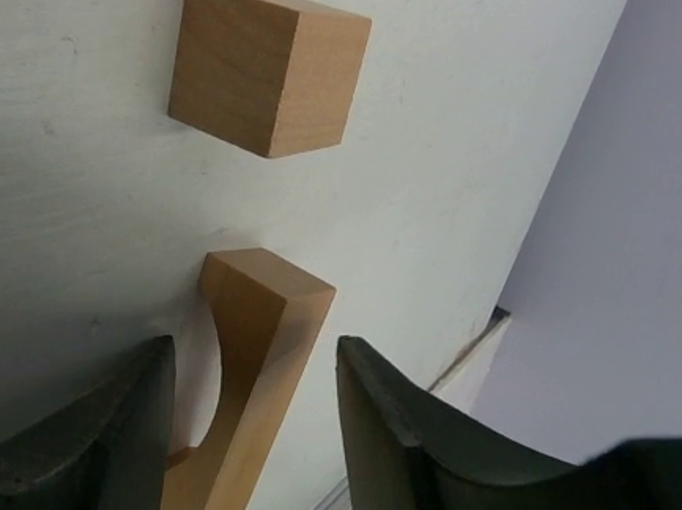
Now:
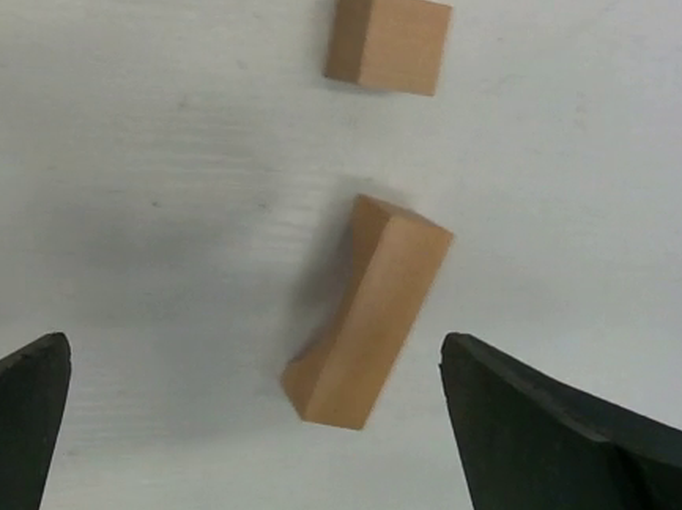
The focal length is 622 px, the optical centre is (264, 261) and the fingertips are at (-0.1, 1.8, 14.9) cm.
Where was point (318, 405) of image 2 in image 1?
out of view
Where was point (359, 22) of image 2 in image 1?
[266, 58]
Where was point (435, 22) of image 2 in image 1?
[356, 46]
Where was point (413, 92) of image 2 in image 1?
[320, 146]
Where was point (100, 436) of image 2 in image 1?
out of view
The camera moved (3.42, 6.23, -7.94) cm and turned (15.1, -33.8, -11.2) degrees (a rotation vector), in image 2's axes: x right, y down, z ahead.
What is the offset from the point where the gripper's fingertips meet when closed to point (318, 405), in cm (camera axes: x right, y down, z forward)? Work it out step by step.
In image 1: out of view, so can't triangulate
Depth ≈ 19.9 cm
Right of the camera = (x - centre x) · depth / focal length = (318 - 264) · 19.9 / 622 = 1.7 cm
Down from the camera = (y - centre y) · depth / focal length = (405 - 261) · 19.9 / 622 = 4.6 cm
Offset = (right, down, depth) - fingertips = (1.7, 4.6, 19.9) - (-0.1, 1.8, 14.9) = (1.8, 2.8, 5.0) cm
Between the fingers? no
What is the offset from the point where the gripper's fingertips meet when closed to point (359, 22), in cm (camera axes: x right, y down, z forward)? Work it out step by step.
In image 1: (266, 58)
Lens distortion: small
With the camera's turn undone = (266, 58) rotated by (-15.1, 33.8, 11.2) degrees = (704, 254)
Disparity in x = 704 - 359 = 345 px
Pixels from centre = 704 - 264 = 440 px
Depth = (focal length · move right - pixels from centre · move ahead) / disparity = (622 · 3.42 - 440 · (-7.94)) / 345 = (2127.24 - (-3493.6)) / 345 = 5620.84 / 345 = 16.3 cm
Right of the camera = (x - centre x) · depth / focal length = (359 - 264) · 16.3 / 622 = 2.5 cm
Down from the camera = (y - centre y) · depth / focal length = (22 - 261) · 16.3 / 622 = -6.3 cm
Offset = (right, down, depth) - fingertips = (2.5, -6.3, 16.3) - (-0.1, 1.8, 14.9) = (2.6, -8.1, 1.4) cm
Between the fingers? no
